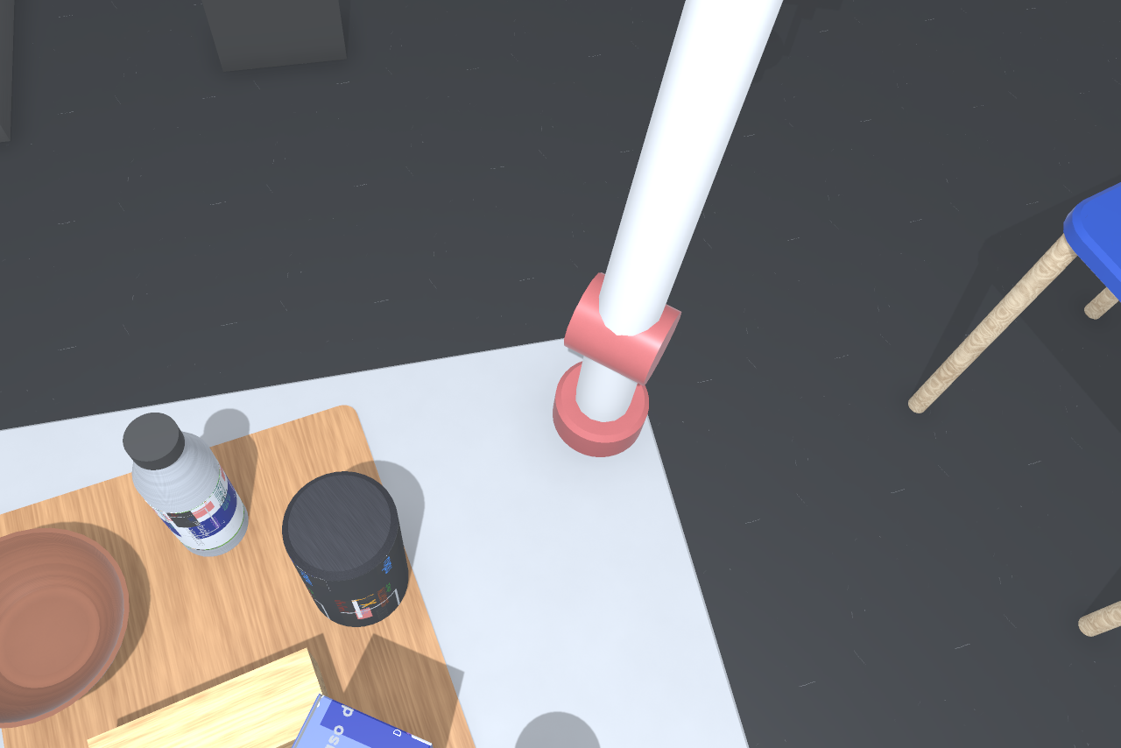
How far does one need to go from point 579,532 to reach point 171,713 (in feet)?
0.941

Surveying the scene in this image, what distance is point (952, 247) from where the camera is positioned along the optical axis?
5.265ft

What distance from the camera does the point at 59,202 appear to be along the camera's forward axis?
149.1 centimetres

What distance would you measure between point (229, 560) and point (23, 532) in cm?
12.8

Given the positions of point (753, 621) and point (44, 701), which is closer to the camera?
point (44, 701)

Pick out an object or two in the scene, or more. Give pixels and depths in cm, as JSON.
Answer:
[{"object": "bowl", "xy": [55, 621], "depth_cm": 62.1}, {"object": "can", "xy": [348, 547], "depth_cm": 54.1}]

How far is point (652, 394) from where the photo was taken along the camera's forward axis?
4.673 feet

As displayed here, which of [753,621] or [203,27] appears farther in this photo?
[203,27]

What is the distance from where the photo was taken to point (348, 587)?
0.550m

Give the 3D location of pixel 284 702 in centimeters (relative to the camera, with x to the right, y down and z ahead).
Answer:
(-16.5, 19.6, 56.8)

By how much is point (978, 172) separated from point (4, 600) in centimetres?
161.8

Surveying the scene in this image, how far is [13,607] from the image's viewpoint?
62.2 cm

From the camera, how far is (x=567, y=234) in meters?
1.548

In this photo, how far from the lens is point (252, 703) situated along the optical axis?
56.6 cm

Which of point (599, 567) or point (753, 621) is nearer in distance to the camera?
point (599, 567)

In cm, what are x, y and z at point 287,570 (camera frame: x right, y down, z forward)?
(-18.7, 13.5, 65.3)

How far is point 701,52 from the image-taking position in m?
0.423

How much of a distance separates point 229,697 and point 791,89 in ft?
4.952
